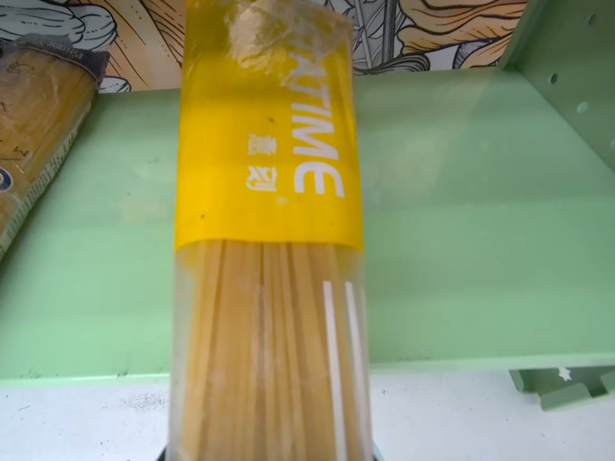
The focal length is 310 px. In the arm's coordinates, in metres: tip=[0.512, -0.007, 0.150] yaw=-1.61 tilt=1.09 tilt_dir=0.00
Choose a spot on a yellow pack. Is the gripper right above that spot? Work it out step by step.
Yellow pack: at (267, 165)
Where the gripper would land: (265, 434)
Gap right in the image ≈ 0.004 m
Gap up in the image ≈ 0.067 m
Image right, in the arm's axes = (cos(yaw), sin(yaw)) = (cos(-1.61), sin(-1.61)) = (-0.039, -0.999)
Image up, in the arm's axes = (-sin(yaw), cos(yaw)) = (0.999, -0.039)
Move = gap right × image right + gap up × image up = 0.004 × (-0.039, -0.999) + 0.067 × (0.999, -0.039) = (0.067, -0.007) m
New position = tip + move = (0.512, -0.007) + (0.067, -0.007) = (0.579, -0.014) m
Length of the move = √(0.067² + (-0.007)²) = 0.067 m
Lined up (within 0.02 m)? 0.067 ≥ 0.02, so no
